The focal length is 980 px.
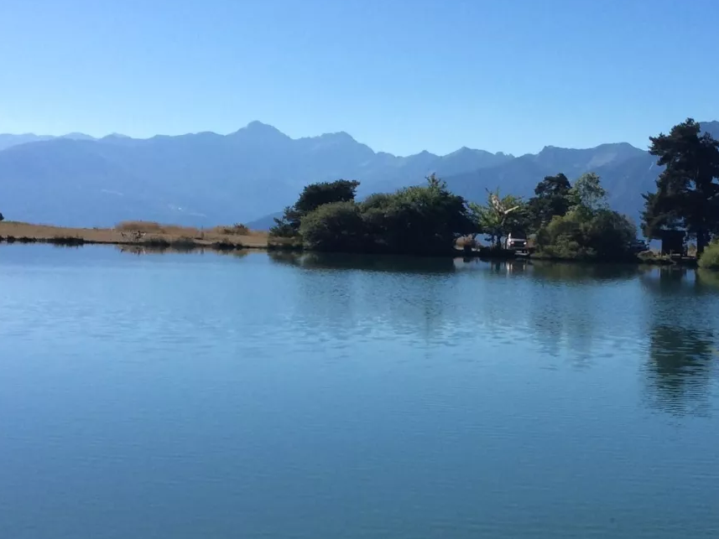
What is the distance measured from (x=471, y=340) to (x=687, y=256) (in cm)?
5191

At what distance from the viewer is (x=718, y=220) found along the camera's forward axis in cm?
6905

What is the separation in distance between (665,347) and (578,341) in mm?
2301

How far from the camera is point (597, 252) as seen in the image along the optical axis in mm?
72367

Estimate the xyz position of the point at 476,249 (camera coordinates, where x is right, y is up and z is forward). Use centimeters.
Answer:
(945, 163, 7907)

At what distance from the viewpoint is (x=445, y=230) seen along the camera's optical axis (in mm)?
77134

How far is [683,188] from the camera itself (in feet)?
228

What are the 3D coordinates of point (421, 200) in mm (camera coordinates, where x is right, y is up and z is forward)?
(4836, 5269, 75919)

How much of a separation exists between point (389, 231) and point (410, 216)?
196cm

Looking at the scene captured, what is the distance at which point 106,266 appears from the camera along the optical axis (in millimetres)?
54090

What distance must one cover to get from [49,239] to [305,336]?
57.3 metres

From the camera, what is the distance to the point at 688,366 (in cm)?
2143

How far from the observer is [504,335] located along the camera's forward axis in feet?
86.9

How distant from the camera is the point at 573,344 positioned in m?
25.0

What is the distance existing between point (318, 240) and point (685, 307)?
137 ft

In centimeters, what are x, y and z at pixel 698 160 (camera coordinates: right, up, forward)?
(2423, 786, 6861)

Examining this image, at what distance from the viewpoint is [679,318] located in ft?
107
